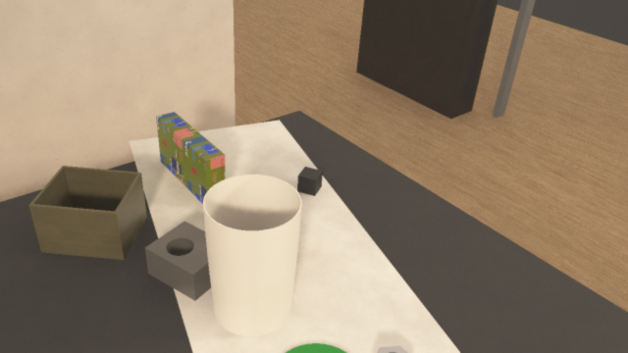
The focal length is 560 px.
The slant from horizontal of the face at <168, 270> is 90°.
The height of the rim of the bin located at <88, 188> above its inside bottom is 6.7 centimetres.
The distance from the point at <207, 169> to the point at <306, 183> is 14.8 centimetres.
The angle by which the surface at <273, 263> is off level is 88°.
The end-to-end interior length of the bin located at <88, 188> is 9.5 centimetres.
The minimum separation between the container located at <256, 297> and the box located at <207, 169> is 14.7 centimetres.
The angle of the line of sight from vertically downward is 57°.
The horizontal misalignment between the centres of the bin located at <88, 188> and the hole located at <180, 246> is 13.7 centimetres.
